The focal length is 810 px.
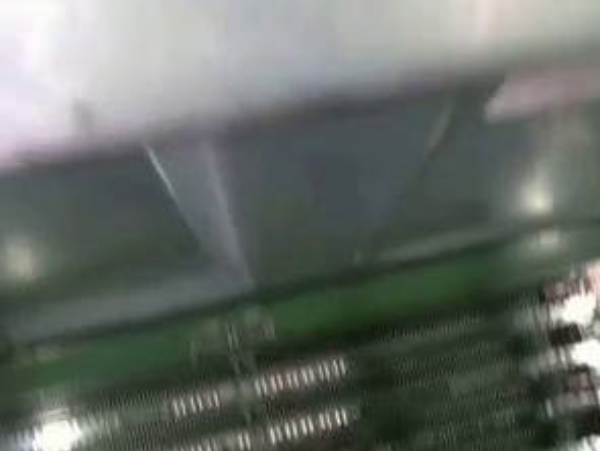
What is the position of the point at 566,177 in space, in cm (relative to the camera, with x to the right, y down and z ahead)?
(4.7, -0.8, 13.7)

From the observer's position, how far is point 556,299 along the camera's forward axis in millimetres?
177

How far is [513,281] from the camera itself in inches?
7.05

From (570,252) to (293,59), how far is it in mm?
164

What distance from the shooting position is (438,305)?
17.8cm

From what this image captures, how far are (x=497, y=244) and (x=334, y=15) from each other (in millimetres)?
157

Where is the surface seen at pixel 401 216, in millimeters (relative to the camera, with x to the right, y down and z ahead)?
(18, -2, 141)

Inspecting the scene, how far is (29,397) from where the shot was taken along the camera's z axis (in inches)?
6.86

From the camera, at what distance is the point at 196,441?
0.566 feet

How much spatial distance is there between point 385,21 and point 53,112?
0.012m

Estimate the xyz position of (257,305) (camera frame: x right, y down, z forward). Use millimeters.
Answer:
(-9, 17, 178)

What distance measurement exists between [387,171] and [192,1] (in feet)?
0.251

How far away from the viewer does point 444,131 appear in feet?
0.298

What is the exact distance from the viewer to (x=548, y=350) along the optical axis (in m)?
0.175

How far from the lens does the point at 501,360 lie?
0.575 ft

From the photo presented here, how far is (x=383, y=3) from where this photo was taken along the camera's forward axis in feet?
0.099
